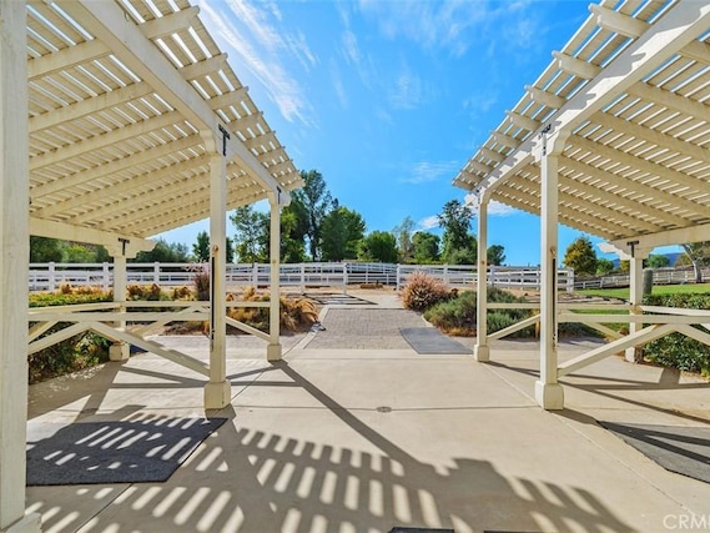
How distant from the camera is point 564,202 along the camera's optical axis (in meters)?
5.82

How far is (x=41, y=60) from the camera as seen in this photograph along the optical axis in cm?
289

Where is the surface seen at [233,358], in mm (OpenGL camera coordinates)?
(-2175, -1676, -6390)

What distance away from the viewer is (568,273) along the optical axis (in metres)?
17.2

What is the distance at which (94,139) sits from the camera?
4.09m

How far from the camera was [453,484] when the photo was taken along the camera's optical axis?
7.82 feet

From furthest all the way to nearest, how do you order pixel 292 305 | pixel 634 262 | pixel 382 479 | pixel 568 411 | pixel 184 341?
1. pixel 292 305
2. pixel 184 341
3. pixel 634 262
4. pixel 568 411
5. pixel 382 479

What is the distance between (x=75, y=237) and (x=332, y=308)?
7.15 metres

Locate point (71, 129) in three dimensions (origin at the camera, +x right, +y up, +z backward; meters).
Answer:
(-3.06, 1.49, -3.92)

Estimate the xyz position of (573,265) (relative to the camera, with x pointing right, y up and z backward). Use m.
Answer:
(16.96, 0.10, -25.89)

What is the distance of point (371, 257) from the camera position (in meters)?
35.9

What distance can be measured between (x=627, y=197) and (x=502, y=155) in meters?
2.06

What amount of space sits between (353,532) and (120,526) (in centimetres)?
137

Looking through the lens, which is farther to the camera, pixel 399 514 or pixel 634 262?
pixel 634 262

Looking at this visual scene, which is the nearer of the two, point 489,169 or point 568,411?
point 568,411

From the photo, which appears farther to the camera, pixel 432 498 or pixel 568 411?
pixel 568 411

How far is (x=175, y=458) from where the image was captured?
2845 millimetres

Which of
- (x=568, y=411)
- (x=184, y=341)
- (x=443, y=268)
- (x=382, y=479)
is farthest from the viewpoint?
(x=443, y=268)

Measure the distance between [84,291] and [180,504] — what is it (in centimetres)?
1088

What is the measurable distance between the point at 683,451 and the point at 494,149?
4.14m

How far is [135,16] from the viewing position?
2.73 m

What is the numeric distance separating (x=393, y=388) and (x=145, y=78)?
4210 millimetres

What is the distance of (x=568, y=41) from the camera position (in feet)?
10.00
